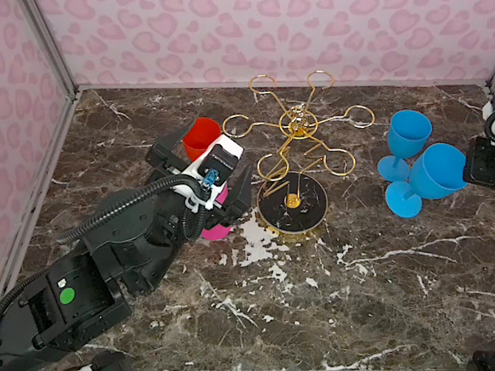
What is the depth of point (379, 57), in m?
1.204
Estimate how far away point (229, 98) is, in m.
1.205
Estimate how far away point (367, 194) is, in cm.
101.7
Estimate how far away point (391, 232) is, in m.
0.952
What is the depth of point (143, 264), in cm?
44.0
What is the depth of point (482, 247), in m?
0.933
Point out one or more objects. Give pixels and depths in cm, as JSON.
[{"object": "pink plastic wine glass", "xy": [218, 232], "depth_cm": 95.1}, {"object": "gold wire glass rack", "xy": [290, 200], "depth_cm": 96.7}]
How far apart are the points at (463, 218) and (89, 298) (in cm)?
81.3
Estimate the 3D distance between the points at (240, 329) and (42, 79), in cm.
78.3
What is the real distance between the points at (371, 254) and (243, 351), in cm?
31.9
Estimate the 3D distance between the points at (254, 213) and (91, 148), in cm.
44.7
